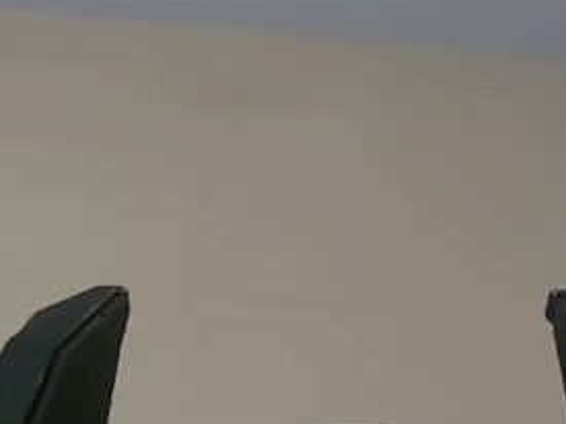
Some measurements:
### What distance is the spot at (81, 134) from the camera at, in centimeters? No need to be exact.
69 cm

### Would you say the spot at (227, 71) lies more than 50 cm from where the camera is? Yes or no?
yes

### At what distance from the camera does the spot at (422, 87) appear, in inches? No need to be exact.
35 in

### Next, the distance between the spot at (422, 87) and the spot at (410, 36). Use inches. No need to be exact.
20 in

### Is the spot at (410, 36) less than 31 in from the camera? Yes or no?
no

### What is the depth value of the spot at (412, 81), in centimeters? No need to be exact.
91 cm

